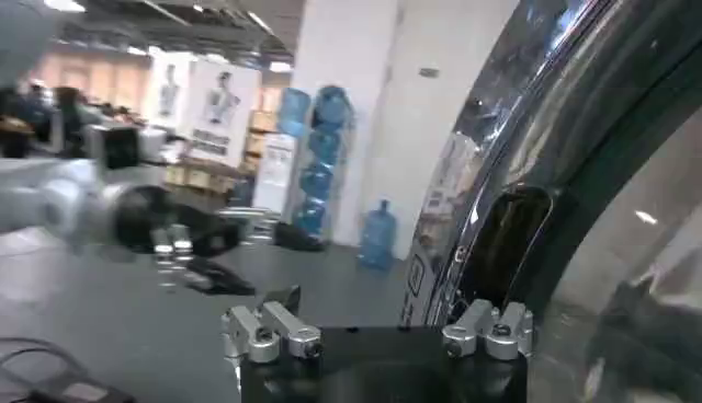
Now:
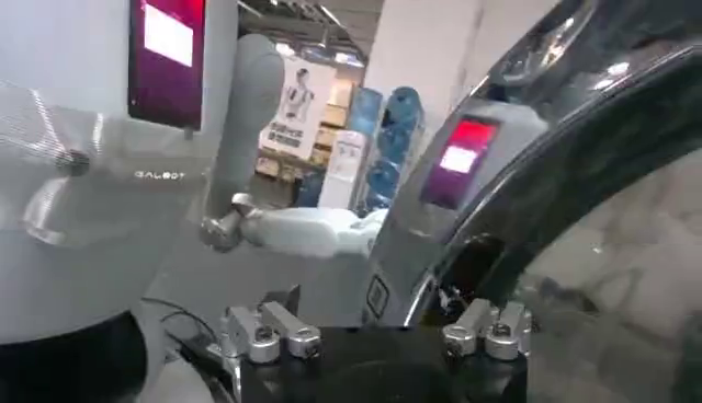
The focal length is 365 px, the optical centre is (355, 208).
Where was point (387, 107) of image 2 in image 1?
[315, 107]
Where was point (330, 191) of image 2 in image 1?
[263, 198]
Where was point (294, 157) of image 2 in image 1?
[222, 165]
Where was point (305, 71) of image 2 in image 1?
[228, 75]
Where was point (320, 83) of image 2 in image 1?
[244, 86]
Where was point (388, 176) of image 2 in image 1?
[322, 178]
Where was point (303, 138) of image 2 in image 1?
[230, 145]
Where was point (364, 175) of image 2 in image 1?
[297, 179]
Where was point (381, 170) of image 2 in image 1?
[313, 172]
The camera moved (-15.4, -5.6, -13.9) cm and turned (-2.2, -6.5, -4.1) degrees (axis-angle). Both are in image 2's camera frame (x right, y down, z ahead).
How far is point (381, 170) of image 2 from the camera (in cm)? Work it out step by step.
Same point in image 1: (313, 172)
Lens distortion: small
With the camera's turn undone = (313, 172) rotated by (2.2, 6.5, 4.1) degrees = (358, 157)
Parallax in x = 358 − 381 = -23 px
Pixels from centre = 358 − 355 = 3 px
Depth = (focal length × move right − pixels from centre × move ahead) ÷ parallax = (365 × (-15.4) − 3 × (-13.9)) ÷ (-23) = (-5621 − (-41.7)) ÷ (-23) = -5579.3 ÷ (-23) = 242.6 cm
